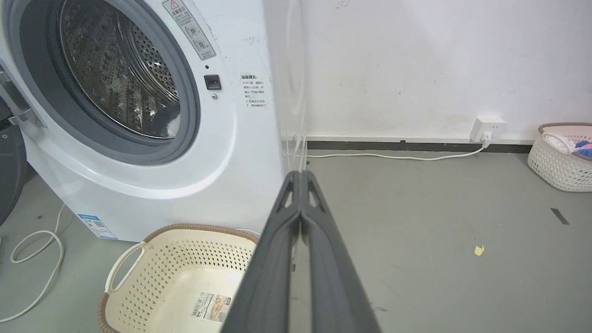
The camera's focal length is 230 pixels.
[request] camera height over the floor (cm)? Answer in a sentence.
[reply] It's 59.2 cm up.
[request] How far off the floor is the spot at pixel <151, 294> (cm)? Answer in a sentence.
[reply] Its height is 4.9 cm.
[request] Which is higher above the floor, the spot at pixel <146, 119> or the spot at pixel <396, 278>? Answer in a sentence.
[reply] It's the spot at pixel <146, 119>.
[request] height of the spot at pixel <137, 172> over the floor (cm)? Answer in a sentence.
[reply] Its height is 29.2 cm.
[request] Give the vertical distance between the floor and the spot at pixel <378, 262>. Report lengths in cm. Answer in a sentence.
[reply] It's 0.0 cm up.
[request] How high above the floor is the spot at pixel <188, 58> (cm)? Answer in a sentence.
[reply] Its height is 51.5 cm.
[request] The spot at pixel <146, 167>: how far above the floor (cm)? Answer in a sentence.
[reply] It's 30.6 cm up.
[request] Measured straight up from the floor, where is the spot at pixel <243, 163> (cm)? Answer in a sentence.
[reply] It's 34.6 cm up.
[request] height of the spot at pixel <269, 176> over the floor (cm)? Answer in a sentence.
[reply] Its height is 31.5 cm.
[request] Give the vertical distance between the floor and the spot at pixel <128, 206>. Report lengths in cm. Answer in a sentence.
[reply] Its height is 19.5 cm.
